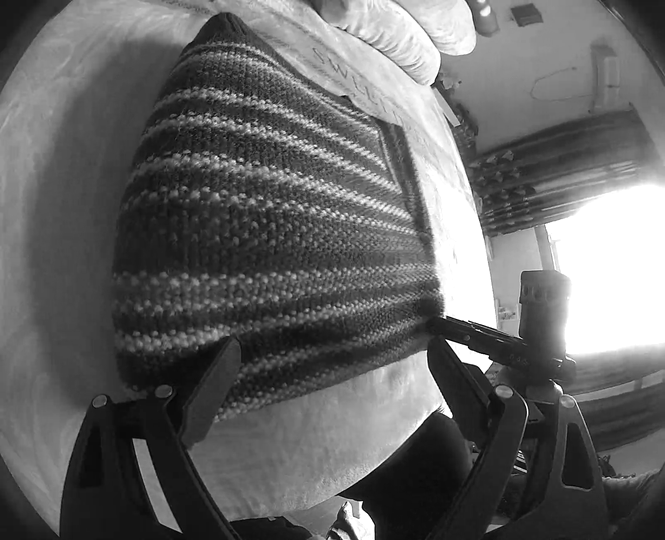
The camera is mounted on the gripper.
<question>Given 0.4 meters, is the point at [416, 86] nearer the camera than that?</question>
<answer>no</answer>
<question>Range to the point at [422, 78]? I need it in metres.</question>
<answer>0.66 meters</answer>
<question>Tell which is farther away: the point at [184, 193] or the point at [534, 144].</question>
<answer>the point at [534, 144]</answer>
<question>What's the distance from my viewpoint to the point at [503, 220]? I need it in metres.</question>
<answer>1.97 meters</answer>
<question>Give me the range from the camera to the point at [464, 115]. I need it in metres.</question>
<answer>1.74 meters</answer>
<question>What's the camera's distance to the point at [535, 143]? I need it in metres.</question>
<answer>1.70 meters</answer>
